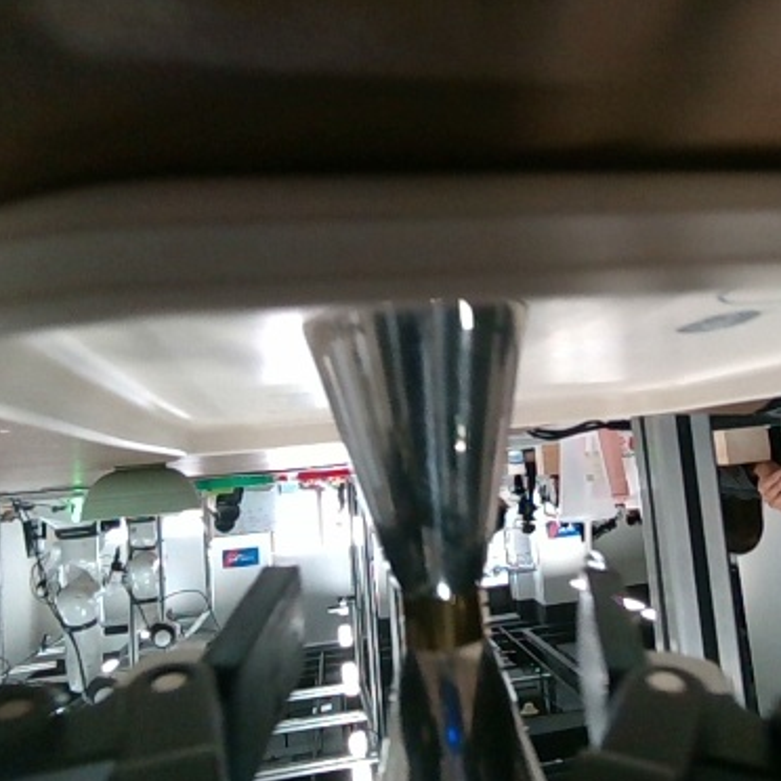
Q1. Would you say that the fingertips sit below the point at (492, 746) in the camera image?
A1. no

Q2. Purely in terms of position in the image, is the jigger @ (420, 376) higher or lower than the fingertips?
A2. higher

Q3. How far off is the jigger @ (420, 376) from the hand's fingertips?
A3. 8.2 cm

